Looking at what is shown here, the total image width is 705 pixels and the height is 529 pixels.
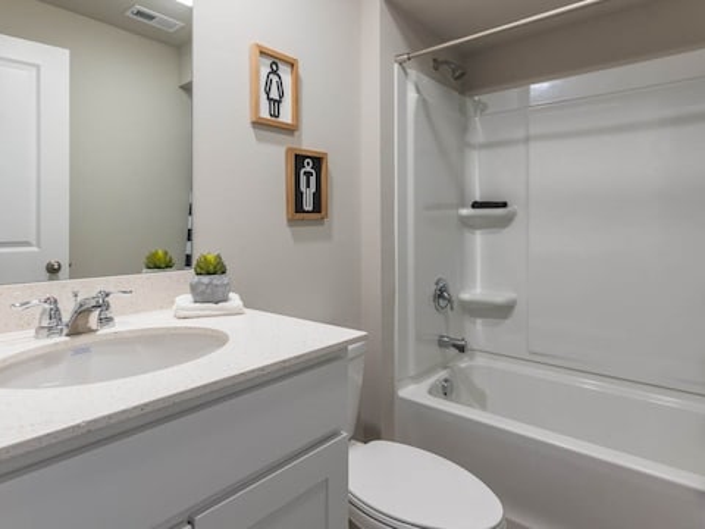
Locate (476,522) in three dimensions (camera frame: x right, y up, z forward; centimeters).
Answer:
(32, -67, 116)

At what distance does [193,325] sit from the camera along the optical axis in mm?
1044

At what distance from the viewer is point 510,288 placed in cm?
245

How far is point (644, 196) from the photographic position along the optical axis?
6.86 ft

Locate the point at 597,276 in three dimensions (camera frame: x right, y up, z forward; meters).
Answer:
(1.18, -0.06, 2.21)

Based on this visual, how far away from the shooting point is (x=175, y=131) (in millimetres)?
1257

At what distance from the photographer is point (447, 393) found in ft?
7.25

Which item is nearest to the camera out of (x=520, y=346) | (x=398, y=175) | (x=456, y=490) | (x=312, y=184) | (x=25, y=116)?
(x=25, y=116)

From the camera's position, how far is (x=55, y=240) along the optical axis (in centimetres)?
102

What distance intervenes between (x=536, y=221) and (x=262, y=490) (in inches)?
80.3

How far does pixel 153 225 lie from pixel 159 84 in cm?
42

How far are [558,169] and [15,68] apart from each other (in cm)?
226

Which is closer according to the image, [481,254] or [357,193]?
[357,193]

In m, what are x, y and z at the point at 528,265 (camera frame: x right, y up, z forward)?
(0.92, 0.00, 2.39)

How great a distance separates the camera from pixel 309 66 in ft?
5.42

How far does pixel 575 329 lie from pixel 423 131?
1.24 metres

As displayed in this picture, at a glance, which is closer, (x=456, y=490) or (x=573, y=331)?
(x=456, y=490)

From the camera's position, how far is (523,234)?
2.40m

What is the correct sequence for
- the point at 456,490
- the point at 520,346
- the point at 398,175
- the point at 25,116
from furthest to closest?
the point at 520,346 > the point at 398,175 > the point at 456,490 > the point at 25,116

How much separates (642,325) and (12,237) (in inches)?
96.4

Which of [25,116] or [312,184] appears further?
[312,184]

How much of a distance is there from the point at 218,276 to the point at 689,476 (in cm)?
153

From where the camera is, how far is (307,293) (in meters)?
1.67
